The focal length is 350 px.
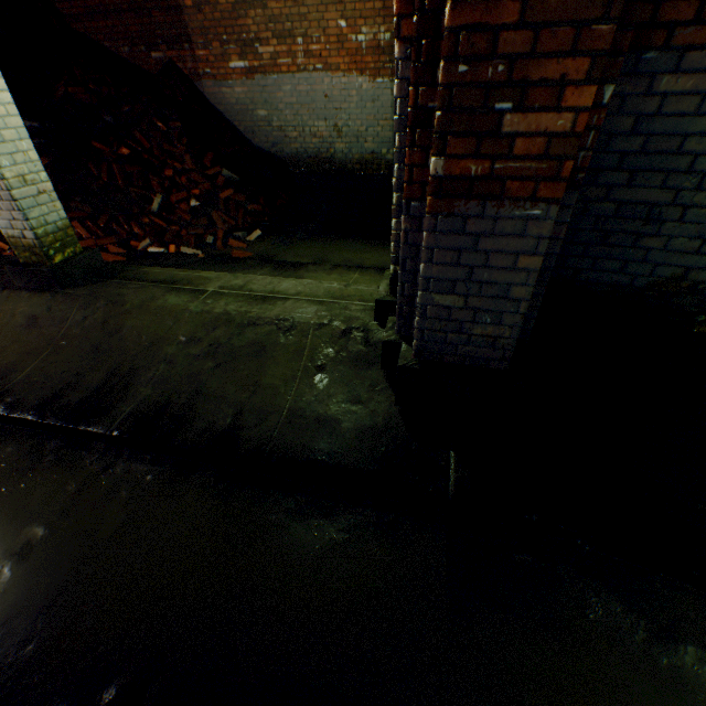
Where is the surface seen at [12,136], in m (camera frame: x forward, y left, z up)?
(3.26, 3.14, 2.00)

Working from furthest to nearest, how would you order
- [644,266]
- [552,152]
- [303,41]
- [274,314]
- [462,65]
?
[303,41] > [274,314] > [644,266] > [552,152] > [462,65]

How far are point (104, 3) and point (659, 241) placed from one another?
30.6 feet

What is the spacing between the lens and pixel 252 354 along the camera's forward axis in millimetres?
3113

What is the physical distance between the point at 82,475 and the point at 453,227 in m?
2.98

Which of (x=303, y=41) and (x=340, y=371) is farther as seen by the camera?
(x=303, y=41)

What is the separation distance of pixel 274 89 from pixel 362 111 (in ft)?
5.66

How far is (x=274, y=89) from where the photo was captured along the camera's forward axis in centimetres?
662

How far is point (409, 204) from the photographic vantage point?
220 centimetres

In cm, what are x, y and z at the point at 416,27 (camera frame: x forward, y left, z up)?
(171, -31, 158)

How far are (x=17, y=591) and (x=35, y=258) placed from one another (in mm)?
3310

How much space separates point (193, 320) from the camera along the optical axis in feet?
11.0

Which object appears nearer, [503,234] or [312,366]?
[503,234]

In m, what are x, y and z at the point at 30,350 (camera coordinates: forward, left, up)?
(3.40, 3.11, 0.03)

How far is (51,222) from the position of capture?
12.1 feet

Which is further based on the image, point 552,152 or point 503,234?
point 503,234

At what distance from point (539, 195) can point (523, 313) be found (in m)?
0.68

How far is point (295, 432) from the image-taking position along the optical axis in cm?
259

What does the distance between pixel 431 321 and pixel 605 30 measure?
4.91ft

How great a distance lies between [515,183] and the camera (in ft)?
5.78

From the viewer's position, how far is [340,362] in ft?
9.78

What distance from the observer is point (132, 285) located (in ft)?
12.6

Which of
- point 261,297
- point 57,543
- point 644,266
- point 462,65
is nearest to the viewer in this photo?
point 462,65
